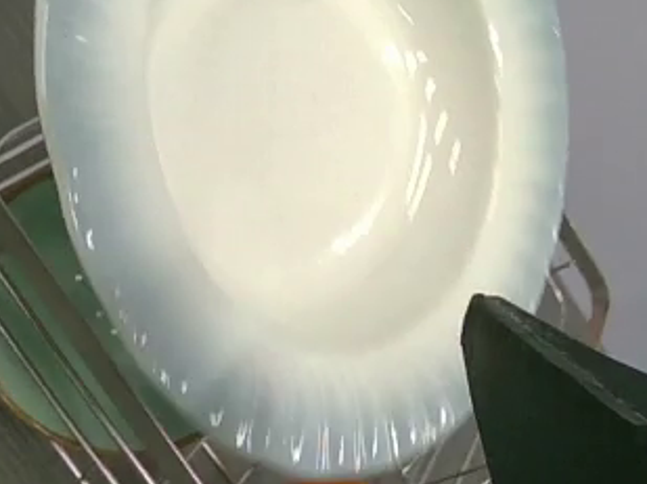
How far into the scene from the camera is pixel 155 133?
215mm

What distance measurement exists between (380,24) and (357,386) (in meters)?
0.12

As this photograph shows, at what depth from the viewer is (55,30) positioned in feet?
0.56

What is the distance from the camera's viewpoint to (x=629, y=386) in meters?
0.10

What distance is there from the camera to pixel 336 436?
216 millimetres

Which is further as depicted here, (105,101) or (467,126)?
(467,126)

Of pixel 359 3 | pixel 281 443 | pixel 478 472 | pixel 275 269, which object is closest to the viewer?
pixel 281 443

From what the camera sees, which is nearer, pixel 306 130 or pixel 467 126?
pixel 306 130

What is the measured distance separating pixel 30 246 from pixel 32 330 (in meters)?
0.06

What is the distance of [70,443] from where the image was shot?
0.33 metres

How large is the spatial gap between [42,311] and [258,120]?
118 millimetres

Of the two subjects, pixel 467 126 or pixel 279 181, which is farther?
pixel 467 126

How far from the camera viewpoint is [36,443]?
0.36m

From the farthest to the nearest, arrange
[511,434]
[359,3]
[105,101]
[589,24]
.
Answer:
[589,24], [359,3], [105,101], [511,434]

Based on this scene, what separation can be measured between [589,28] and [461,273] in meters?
0.55

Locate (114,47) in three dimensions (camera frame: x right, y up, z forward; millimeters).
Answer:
(-49, 46, 187)

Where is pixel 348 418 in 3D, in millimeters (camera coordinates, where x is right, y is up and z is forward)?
(6, -47, 221)

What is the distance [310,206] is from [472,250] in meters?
0.06

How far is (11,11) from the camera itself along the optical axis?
433mm

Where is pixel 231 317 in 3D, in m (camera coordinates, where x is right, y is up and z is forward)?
(-0.025, -0.020, 0.216)

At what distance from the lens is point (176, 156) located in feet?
0.72

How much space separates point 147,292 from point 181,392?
0.03m

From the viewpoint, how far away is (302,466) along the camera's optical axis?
0.21m
